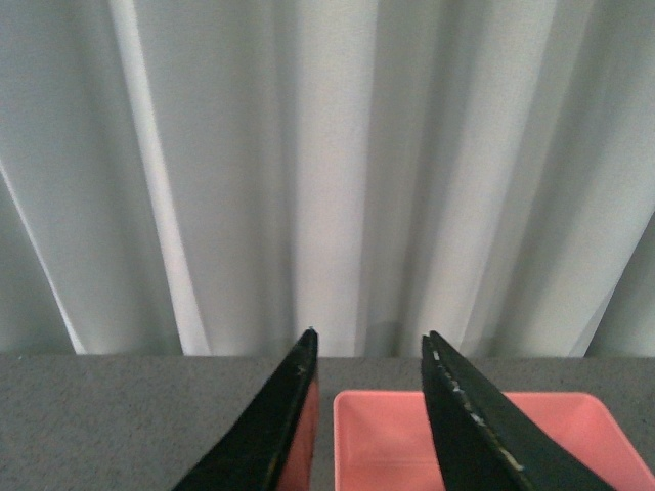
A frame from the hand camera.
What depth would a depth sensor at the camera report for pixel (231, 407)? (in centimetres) 48.3cm, roughly.
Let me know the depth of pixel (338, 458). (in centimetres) Somewhere near 31.8cm.
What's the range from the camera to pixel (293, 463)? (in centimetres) It's 7.1cm away.
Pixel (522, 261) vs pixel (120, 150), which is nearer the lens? Closer: pixel (120, 150)
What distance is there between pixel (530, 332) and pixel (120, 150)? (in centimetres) That's roughly 56.9cm.
